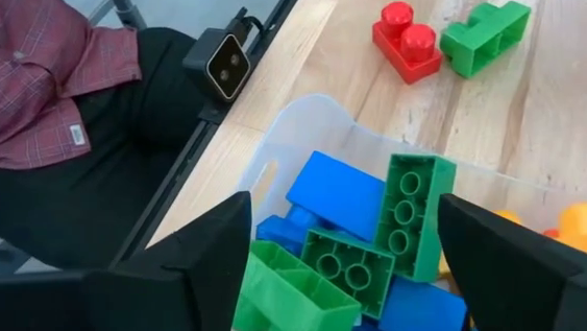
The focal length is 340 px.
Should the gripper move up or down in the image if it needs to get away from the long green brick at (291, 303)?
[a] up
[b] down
a
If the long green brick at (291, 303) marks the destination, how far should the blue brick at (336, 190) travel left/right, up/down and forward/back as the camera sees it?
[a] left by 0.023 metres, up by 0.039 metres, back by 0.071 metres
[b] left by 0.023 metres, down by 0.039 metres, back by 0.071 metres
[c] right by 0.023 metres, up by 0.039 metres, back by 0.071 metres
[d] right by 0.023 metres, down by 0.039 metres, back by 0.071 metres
b
